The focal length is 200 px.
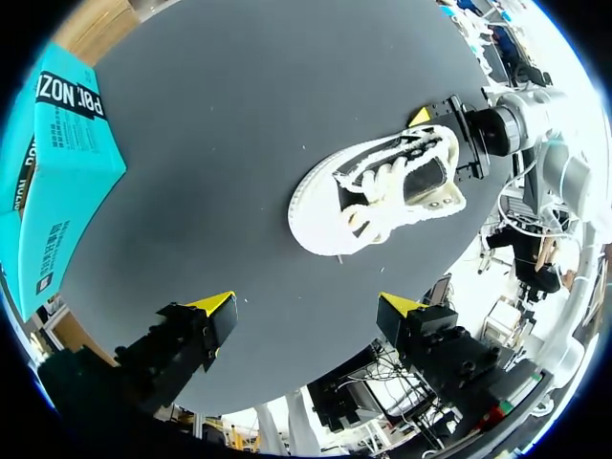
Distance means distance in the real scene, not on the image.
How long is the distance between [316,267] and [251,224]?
97mm

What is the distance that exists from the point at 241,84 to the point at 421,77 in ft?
0.941

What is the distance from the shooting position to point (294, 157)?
21.6 cm

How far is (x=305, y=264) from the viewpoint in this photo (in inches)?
9.71

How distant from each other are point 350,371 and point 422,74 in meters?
1.310

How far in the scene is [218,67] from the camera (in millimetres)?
169

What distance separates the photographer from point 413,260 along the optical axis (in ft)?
0.971

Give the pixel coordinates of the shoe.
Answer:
[382,186]

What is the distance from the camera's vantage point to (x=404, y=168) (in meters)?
0.160

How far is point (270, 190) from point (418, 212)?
0.155 metres

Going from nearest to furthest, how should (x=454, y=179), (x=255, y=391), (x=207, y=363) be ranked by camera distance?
(x=207, y=363)
(x=454, y=179)
(x=255, y=391)

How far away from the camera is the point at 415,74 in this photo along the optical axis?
0.754 feet

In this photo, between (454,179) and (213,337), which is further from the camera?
(454,179)

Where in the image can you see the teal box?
[57, 163]

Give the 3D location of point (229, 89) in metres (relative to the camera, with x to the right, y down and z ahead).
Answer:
(-0.089, -0.155, 0.180)

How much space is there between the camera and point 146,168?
173 millimetres

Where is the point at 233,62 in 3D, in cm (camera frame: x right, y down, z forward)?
(-8.9, -19.4, 17.2)

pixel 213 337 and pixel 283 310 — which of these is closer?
pixel 213 337

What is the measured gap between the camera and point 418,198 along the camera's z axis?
180 millimetres
